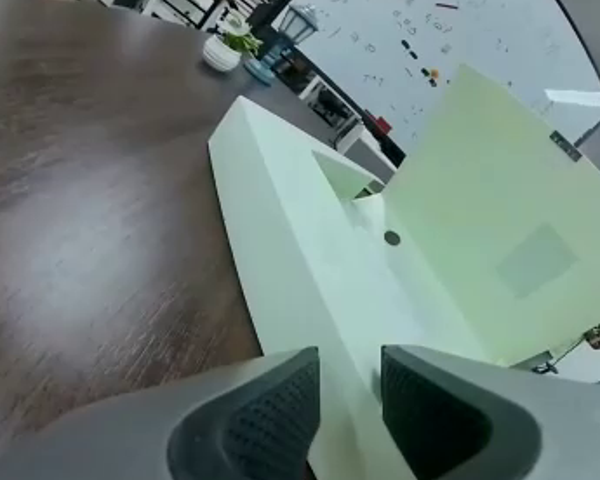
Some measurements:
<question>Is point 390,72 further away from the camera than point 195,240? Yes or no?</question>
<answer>yes</answer>
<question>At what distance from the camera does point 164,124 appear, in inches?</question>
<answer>8.0 inches</answer>
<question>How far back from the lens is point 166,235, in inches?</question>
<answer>5.7 inches</answer>
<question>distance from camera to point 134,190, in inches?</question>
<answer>5.8 inches</answer>
